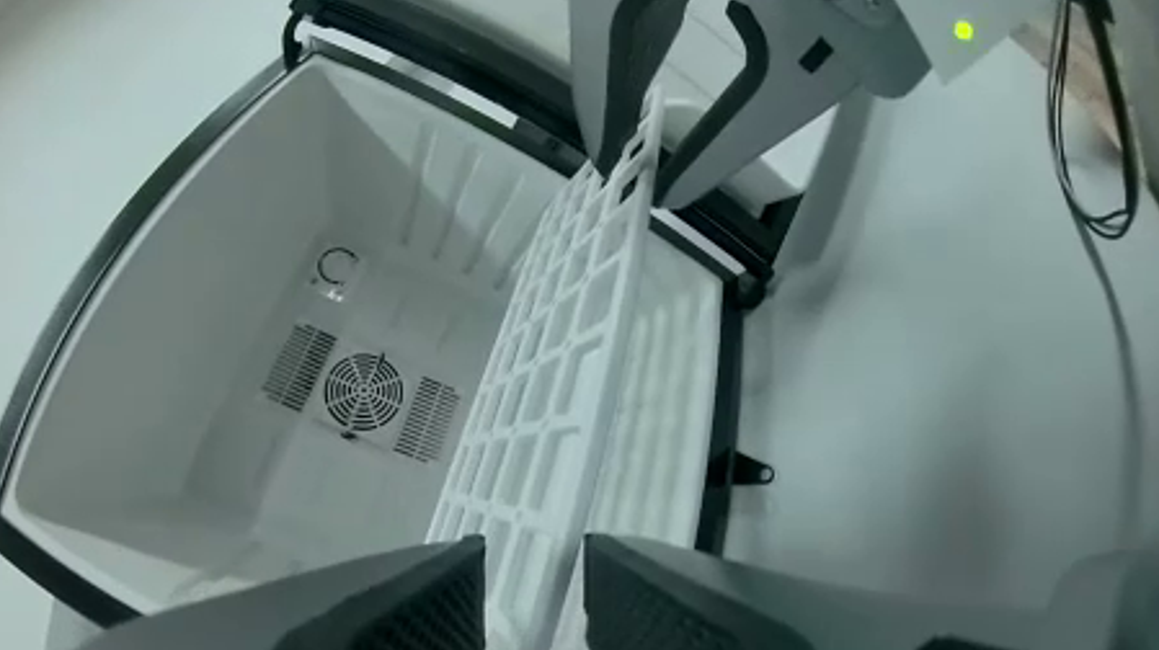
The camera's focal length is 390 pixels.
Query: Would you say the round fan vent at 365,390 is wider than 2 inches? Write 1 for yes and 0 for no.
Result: 1
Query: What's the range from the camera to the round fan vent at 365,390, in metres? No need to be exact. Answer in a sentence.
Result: Looking through the camera, the round fan vent at 365,390 is about 0.38 metres away.
